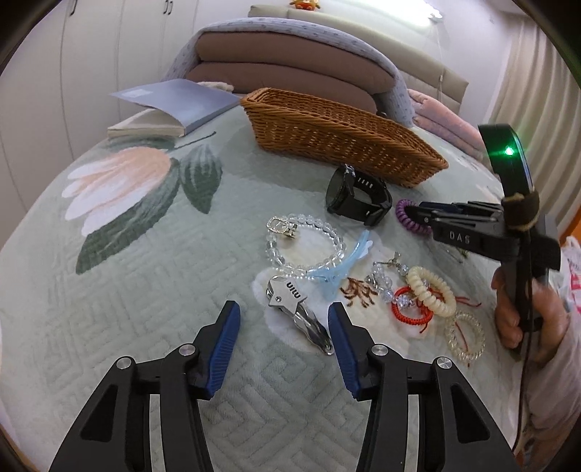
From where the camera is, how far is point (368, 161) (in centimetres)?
25.7

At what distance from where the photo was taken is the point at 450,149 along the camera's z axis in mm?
799

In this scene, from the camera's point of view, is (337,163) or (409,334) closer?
(409,334)

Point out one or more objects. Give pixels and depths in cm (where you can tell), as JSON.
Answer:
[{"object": "purple coil hair tie", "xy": [401, 215]}, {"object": "black watch", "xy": [357, 199], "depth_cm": 18.1}, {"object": "red cord bracelet", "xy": [407, 313]}, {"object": "cream coil tie", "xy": [430, 291]}, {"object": "silver star hair clip", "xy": [298, 308], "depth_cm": 12.8}, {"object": "open book", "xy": [170, 105], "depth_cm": 26.8}]

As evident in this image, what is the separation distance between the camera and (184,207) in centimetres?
17.4

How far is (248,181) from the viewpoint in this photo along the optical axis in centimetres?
21.4

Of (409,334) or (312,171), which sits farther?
(312,171)

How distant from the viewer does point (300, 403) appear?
9.5 centimetres

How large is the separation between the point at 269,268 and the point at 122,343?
107 mm

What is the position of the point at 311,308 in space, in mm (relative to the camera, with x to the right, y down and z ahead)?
(16, 37, 134)

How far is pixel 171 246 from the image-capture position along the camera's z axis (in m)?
0.145

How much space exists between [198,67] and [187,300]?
2.367 feet

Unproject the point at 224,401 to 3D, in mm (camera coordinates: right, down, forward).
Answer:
(-30, 76, 90)

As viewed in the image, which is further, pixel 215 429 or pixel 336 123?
pixel 336 123

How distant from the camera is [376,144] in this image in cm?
22.2

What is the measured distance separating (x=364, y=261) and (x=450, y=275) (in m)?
0.105

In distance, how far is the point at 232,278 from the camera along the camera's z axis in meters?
0.139

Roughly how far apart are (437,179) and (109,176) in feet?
1.773
